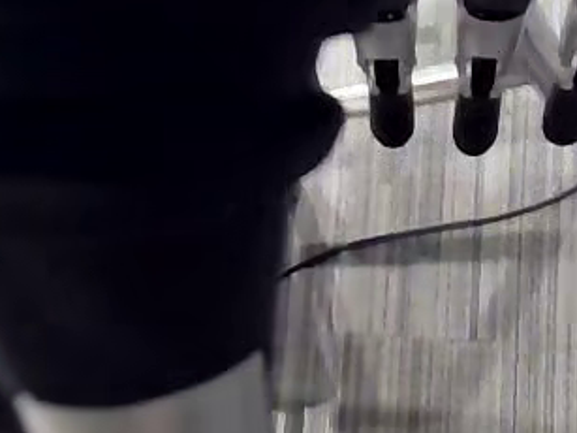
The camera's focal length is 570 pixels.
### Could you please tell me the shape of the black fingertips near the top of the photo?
Rounded at the ends

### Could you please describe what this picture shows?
A close-up robot camera view shows a large dark shape on the left, robotic fingers with black tips at the top right, and a thin dark cable in front of a grey striped floor.

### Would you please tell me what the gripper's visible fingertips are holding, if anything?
The visible fingertips don't appear to be holding anything.

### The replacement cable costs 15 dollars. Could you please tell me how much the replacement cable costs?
15 dollars

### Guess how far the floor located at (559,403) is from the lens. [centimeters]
51.8 cm

